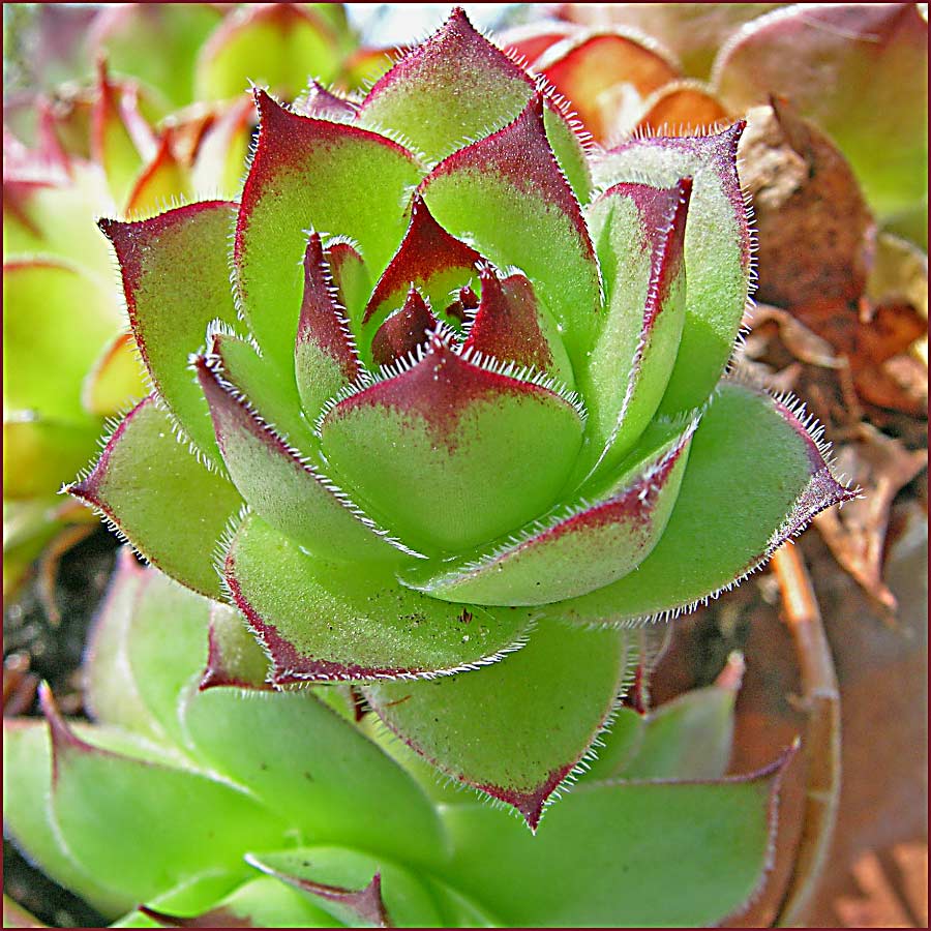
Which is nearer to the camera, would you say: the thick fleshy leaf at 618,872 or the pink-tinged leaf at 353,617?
the pink-tinged leaf

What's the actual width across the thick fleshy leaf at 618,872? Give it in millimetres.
12 mm

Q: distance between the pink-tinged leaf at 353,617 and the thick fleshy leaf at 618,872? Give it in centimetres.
4.0 cm

